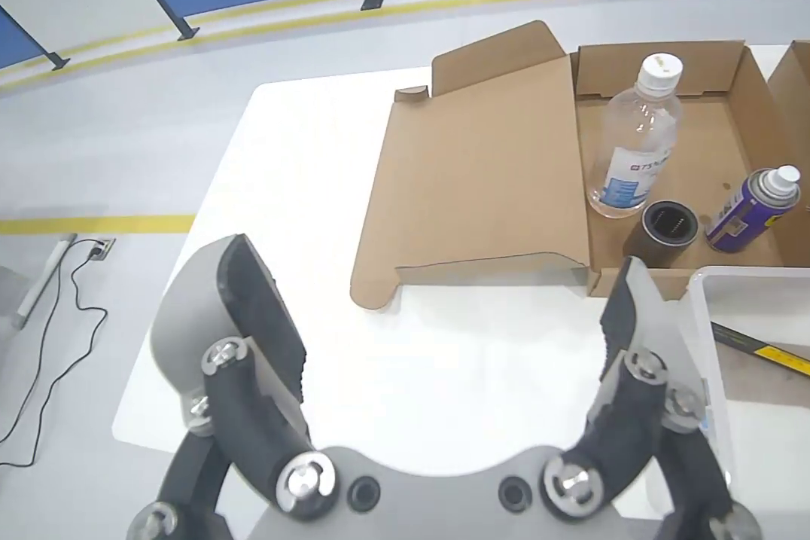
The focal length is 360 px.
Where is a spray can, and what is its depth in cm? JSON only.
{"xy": [772, 191], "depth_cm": 29.7}
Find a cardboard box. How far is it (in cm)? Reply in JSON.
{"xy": [488, 156], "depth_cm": 44.7}
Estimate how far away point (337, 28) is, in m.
2.228
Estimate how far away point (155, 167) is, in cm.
185.7
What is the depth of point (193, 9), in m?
2.490
